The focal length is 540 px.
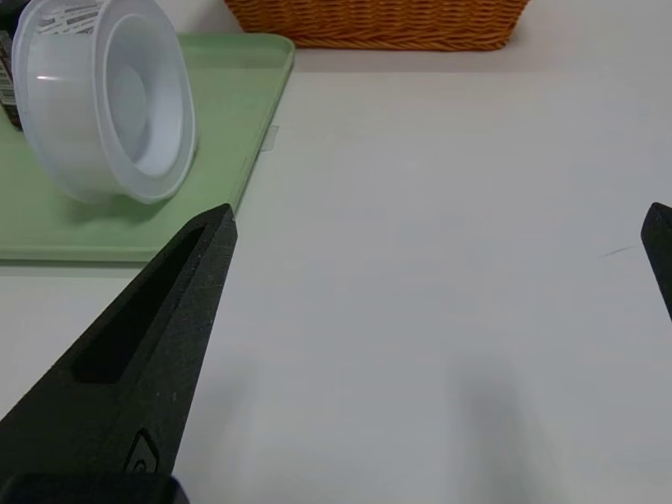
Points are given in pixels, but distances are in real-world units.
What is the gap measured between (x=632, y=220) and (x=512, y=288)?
90mm

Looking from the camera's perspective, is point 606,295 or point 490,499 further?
point 606,295

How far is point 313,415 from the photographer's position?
207mm

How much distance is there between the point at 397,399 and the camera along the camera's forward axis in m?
0.21

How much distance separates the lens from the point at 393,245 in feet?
0.90

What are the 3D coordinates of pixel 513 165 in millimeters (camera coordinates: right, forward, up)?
(109, 318, 53)

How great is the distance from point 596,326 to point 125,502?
0.22 meters

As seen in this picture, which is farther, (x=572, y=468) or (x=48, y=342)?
(x=48, y=342)

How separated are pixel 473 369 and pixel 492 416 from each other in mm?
22

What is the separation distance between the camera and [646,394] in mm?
200

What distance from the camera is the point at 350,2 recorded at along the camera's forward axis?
16.35 inches

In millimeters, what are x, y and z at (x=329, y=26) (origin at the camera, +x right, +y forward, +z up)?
(-5, 442, 186)

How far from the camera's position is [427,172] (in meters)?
0.32

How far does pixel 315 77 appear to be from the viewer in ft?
1.38

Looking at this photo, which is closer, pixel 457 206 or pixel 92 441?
pixel 92 441

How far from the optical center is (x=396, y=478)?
0.19 m

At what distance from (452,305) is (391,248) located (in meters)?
0.05

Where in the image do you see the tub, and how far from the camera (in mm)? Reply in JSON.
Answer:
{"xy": [102, 96], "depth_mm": 245}
